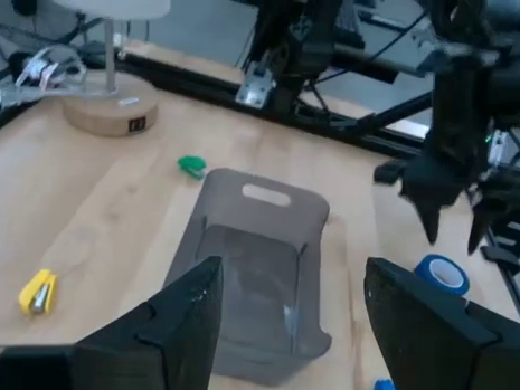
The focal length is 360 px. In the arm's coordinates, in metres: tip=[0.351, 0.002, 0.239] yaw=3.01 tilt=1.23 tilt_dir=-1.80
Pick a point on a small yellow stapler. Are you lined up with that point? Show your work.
Small yellow stapler: pixel (37, 292)
Spot straight below the gripper: below the picture
Error right in the picture ~ -0.158 m
Error up in the picture ~ 0.124 m
Picture right, in the arm's axes = (cos(yaw), sin(yaw)) = (cos(3.01), sin(3.01)) = (-0.991, 0.131)
Picture up, in the arm's axes = (-sin(yaw), cos(yaw)) = (-0.131, -0.991)
Move = error right * picture right + error up * picture up = -0.158 * (-0.991, 0.131) + 0.124 * (-0.131, -0.991) = (0.140, -0.144) m
New position = tip + move = (0.351, 0.002) + (0.140, -0.144) = (0.491, -0.142) m
Length of the move = sqrt(0.140**2 + (-0.144)**2) = 0.201 m
Lined up (within 0.02 m)? 0.201 >= 0.02, so no
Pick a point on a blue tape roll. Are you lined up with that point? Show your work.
Blue tape roll: pixel (440, 272)
Spot straight below the gripper: below the picture
Error right in the picture ~ 0.274 m
Error up in the picture ~ 0.217 m
Picture right, in the arm's axes = (cos(yaw), sin(yaw)) = (cos(3.01), sin(3.01)) = (-0.991, 0.131)
Picture up, in the arm's axes = (-sin(yaw), cos(yaw)) = (-0.131, -0.991)
Move = error right * picture right + error up * picture up = 0.274 * (-0.991, 0.131) + 0.217 * (-0.131, -0.991) = (-0.300, -0.179) m
New position = tip + move = (0.351, 0.002) + (-0.300, -0.179) = (0.051, -0.177) m
Length of the move = sqrt((-0.300)**2 + (-0.179)**2) = 0.349 m
Lined up (within 0.02 m)? 0.349 >= 0.02, so no
